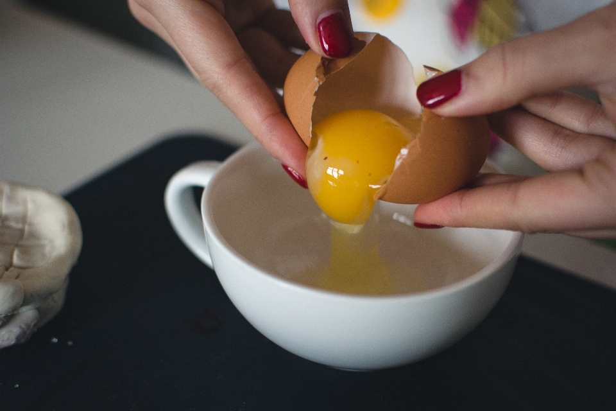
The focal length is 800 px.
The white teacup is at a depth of 222 mm.
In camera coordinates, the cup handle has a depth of 285 mm.
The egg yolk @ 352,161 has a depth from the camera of 252 mm.
